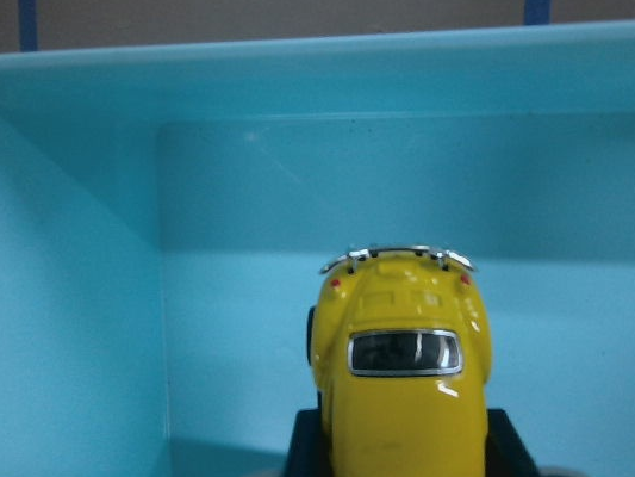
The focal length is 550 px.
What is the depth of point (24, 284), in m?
0.192
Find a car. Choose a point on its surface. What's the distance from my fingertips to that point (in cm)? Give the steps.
Where the fingertips would meet: pixel (400, 441), depth ~ 16.0 cm
Car: pixel (398, 328), depth ~ 13.0 cm
Forward = object depth - fingertip depth = 13.0 - 16.0 = -3.0 cm
Right of the fingertips ~ -0.3 cm
Down from the fingertips ~ -3.7 cm
Total distance = sqrt(forward**2 + right**2 + down**2) = sqrt((-3.0)**2 + (-0.3)**2 + (-3.7)**2) = 4.8 cm
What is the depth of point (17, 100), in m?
0.182
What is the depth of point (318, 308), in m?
0.146
